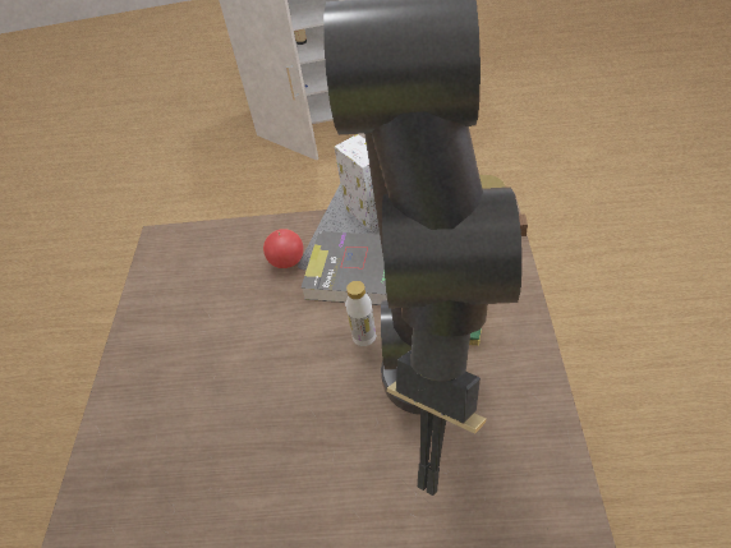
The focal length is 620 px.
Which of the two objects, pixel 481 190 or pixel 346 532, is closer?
pixel 481 190

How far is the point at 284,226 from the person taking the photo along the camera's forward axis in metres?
1.34

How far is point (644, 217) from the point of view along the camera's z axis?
2357 mm

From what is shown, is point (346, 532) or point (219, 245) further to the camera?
point (219, 245)

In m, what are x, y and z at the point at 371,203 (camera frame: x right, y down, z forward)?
(0.012, -0.143, 1.250)

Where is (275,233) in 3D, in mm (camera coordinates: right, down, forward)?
(-178, -81, 1221)

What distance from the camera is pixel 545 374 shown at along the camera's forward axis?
103.2 cm

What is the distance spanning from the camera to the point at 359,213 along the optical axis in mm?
1302

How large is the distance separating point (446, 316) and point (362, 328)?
1.712ft

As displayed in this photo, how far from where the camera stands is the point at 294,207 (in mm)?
2602

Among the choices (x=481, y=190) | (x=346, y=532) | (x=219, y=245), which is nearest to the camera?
(x=481, y=190)

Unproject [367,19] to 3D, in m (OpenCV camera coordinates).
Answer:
(0.001, -0.193, 0.466)

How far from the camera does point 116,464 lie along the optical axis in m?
1.01

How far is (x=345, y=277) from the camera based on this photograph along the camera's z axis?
1173 millimetres

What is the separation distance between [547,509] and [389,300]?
1.705ft

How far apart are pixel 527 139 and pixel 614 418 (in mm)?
1375

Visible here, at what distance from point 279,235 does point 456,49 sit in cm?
79.5

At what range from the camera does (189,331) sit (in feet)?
3.85

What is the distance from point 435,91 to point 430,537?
2.158 ft

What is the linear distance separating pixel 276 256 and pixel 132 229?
1.64m

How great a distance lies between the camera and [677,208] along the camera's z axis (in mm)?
2370

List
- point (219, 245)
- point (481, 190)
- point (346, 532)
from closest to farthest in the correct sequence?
point (481, 190)
point (346, 532)
point (219, 245)
